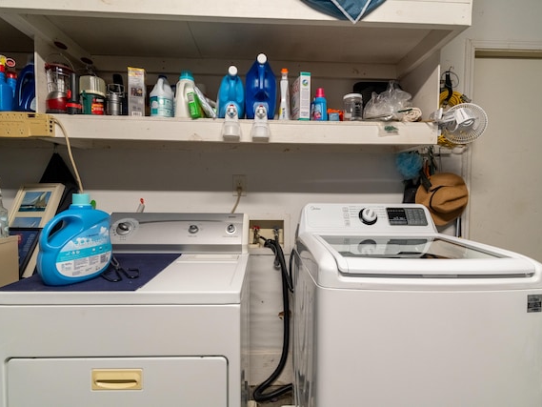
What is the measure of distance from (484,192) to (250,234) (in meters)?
1.44

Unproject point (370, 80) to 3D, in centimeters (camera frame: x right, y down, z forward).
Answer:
(54, -67, 158)

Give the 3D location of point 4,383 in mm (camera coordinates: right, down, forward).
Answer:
(-732, 494, 786)

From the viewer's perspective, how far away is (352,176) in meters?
1.64

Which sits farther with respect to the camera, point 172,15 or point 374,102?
point 374,102

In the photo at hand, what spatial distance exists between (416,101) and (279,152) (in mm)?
723

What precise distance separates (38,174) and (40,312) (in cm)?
110

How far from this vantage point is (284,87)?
1.26 meters

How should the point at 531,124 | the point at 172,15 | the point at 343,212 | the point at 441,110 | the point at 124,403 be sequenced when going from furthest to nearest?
the point at 531,124, the point at 343,212, the point at 441,110, the point at 172,15, the point at 124,403

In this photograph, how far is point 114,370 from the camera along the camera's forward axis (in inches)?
31.1

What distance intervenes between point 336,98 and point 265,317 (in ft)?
4.23

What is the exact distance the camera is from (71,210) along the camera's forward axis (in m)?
0.89

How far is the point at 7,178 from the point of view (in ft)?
5.08

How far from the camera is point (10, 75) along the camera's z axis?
3.96 feet

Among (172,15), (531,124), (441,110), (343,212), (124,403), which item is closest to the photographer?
(124,403)

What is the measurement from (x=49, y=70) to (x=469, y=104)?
5.83 ft

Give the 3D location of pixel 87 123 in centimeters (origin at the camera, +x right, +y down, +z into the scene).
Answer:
(-74, -32, 115)

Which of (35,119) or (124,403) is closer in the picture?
(124,403)

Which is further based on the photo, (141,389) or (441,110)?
(441,110)

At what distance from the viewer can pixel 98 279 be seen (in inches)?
35.5

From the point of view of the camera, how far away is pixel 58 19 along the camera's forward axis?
1165 millimetres

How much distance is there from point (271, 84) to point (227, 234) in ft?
2.27

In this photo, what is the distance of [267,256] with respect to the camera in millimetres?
1586
